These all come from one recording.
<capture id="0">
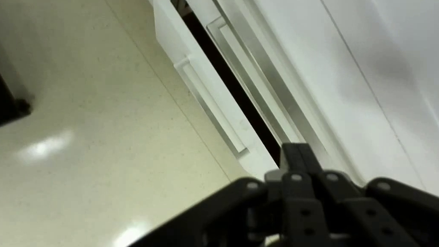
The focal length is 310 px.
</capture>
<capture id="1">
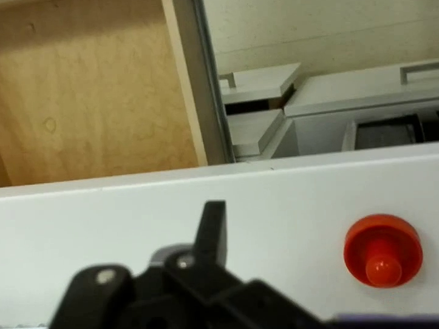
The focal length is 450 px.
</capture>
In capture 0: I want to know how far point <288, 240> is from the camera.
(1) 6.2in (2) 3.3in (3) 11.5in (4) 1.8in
2
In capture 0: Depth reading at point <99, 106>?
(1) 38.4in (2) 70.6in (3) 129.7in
1
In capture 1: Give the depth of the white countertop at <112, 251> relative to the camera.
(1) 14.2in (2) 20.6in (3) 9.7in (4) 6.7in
2
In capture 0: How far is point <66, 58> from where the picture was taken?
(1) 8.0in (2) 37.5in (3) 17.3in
2
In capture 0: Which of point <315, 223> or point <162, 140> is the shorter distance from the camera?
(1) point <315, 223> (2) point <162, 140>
1
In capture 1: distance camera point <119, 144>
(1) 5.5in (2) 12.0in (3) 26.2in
3
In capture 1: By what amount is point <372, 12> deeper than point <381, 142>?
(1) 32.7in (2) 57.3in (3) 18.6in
3
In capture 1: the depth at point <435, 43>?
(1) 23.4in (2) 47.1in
2
